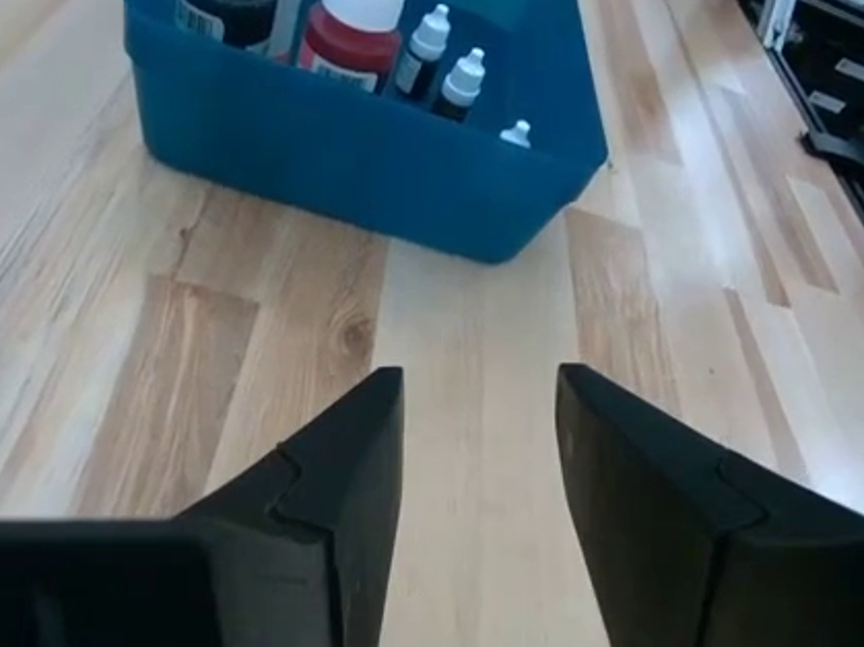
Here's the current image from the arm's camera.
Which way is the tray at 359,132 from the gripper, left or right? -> left
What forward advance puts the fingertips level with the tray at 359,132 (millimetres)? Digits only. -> 157
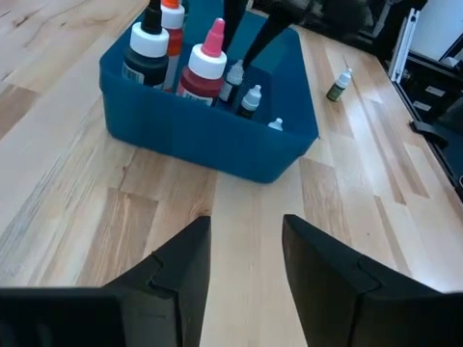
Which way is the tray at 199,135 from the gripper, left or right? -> left
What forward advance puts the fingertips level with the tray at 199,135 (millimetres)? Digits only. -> 167
